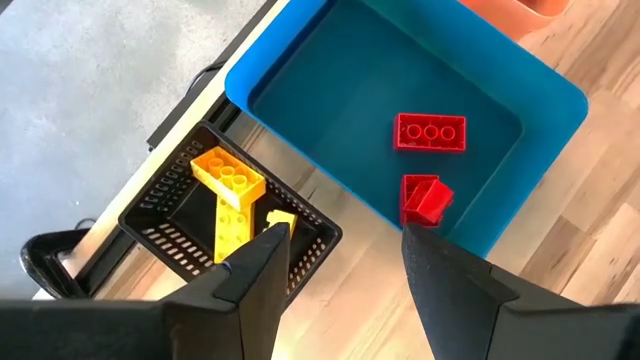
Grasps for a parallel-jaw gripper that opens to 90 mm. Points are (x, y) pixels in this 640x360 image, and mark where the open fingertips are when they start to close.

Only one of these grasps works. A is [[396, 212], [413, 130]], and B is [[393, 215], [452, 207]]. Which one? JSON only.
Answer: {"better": "B", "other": "slips"}

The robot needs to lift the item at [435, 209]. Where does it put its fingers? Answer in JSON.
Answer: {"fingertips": [[387, 195], [457, 202]]}

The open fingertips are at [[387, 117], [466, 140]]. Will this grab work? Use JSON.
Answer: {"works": true}

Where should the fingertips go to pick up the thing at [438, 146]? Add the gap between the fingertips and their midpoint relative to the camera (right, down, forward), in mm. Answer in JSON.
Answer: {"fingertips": [[424, 162], [426, 109]], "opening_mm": 54, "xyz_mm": [103, -47, 323]}

